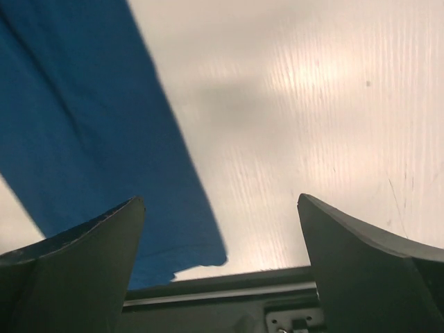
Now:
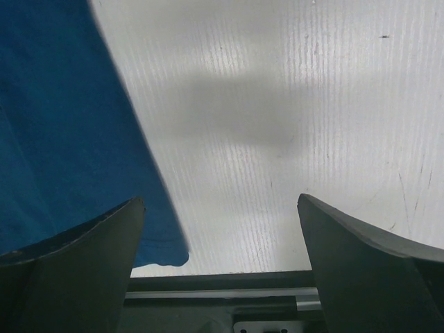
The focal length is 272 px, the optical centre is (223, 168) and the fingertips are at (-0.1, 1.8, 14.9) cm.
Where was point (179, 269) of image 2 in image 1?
[220, 270]
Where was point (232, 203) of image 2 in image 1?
[259, 209]
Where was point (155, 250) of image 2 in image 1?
[199, 253]
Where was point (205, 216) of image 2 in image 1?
[240, 222]
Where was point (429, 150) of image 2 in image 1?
[410, 161]
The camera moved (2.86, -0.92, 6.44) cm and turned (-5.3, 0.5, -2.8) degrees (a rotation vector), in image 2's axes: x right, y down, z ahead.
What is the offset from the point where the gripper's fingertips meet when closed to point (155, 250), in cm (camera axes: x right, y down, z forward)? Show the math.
Match in image 1: (199, 253)
Lens distortion: small
With the camera's turn undone = (199, 253) rotated by (5.3, -0.5, 2.8) degrees = (194, 225)
Disparity in x = 194 − 155 = 39 px
Pixels from centre = 194 − 223 = -29 px
Depth = (focal length × move right − pixels from centre × move ahead) / disparity = (272 × 2.86 − (-29) × 6.44) / 39 = (777.92 − (-186.76)) / 39 = 964.68 / 39 = 24.7 cm
Right of the camera = (x − centre x) × depth / focal length = (155 − 223) × 24.7 / 272 = -6.2 cm
Down from the camera = (y − centre y) × depth / focal length = (250 − 168) × 24.7 / 272 = 7.4 cm
Offset = (right, down, depth) − fingertips = (-6.2, 7.4, 24.7) − (-0.1, 1.8, 14.9) = (-6.1, 5.6, 9.8) cm
Between the fingers? no
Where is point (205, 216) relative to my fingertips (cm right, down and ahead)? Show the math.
Match in image 1: (240, 222)
Lens distortion: small
With the camera's turn undone = (240, 222) rotated by (5.3, -0.5, 2.8) degrees = (235, 197)
Disparity in x = 235 − 205 = 30 px
Pixels from centre = 235 − 223 = 12 px
Depth = (focal length × move right − pixels from centre × move ahead) / disparity = (272 × 2.86 − 12 × 6.44) / 30 = (777.92 − 77.28) / 30 = 700.64 / 30 = 23.4 cm
Right of the camera = (x − centre x) × depth / focal length = (205 − 223) × 23.4 / 272 = -1.5 cm
Down from the camera = (y − centre y) × depth / focal length = (216 − 168) × 23.4 / 272 = 4.1 cm
Offset = (right, down, depth) − fingertips = (-1.5, 4.1, 23.4) − (-0.1, 1.8, 14.9) = (-1.4, 2.3, 8.5) cm
Between the fingers? no
